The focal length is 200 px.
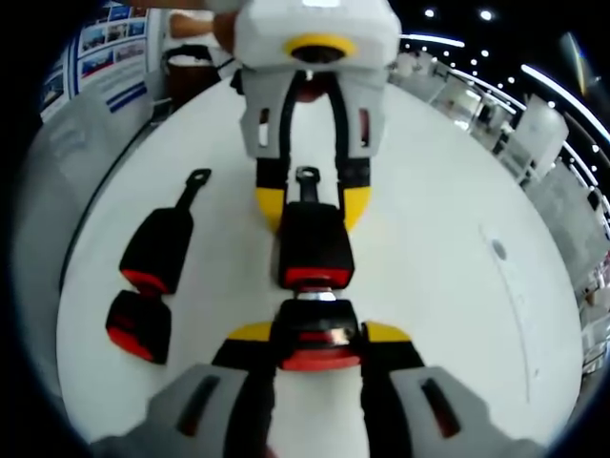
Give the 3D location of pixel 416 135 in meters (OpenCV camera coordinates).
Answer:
(0.260, -0.240, 0.408)

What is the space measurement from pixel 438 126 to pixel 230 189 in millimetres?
750

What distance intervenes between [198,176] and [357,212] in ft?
0.613

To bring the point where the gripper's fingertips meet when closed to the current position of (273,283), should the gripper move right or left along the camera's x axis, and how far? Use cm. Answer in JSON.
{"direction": "left", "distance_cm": 3.3}

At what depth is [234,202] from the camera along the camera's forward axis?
0.628 ft

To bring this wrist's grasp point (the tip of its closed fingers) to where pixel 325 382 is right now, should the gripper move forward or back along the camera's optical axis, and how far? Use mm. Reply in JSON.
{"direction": "back", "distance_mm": 19}

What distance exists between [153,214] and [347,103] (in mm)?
176

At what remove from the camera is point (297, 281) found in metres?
0.134

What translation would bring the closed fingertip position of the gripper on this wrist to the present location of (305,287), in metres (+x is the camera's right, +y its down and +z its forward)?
(-0.008, -0.026, 0.005)

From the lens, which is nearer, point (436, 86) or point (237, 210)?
point (237, 210)

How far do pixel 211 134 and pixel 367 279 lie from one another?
324 mm

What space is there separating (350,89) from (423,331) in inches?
7.30

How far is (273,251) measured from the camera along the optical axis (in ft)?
0.538

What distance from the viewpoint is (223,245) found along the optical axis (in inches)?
6.31

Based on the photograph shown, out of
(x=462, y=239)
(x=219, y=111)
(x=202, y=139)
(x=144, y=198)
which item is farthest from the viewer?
(x=219, y=111)

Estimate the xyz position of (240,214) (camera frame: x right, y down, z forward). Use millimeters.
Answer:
(-68, -18, 184)

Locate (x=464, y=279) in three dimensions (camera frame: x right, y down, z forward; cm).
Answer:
(16.7, 5.0, 17.0)

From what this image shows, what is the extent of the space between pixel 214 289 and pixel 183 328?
0.134ft

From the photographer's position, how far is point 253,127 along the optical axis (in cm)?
11.3

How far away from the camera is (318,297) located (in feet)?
0.418

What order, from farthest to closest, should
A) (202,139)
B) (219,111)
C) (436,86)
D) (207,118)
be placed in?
(436,86)
(219,111)
(207,118)
(202,139)

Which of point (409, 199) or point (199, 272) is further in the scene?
point (409, 199)

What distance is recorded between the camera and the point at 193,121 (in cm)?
31.7

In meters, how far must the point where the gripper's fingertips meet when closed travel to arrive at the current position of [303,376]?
0.038

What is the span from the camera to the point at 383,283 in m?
0.158

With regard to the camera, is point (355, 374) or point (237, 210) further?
point (237, 210)

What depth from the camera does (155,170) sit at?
21.3 centimetres
